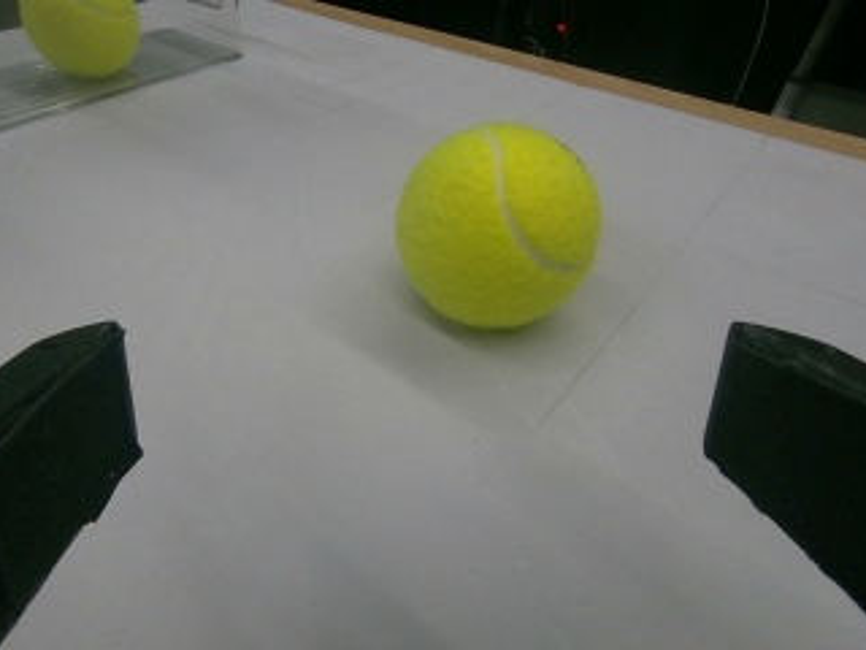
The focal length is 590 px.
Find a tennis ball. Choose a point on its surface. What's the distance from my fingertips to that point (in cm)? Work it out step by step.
Where the fingertips would meet: at (416, 359), depth ≈ 11.2 cm
Tennis ball: at (499, 207), depth ≈ 16.5 cm
Forward = object depth - fingertip depth = 16.5 - 11.2 = 5.3 cm
Right of the fingertips ≈ 2.7 cm
Down from the fingertips ≈ -3.9 cm
Straight-line distance = sqrt(forward^2 + right^2 + down^2) = sqrt(5.3^2 + 2.7^2 + (-3.9)^2) = 7.1 cm
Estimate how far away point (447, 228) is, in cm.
17.4
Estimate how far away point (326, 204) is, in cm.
27.0
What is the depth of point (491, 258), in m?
0.168
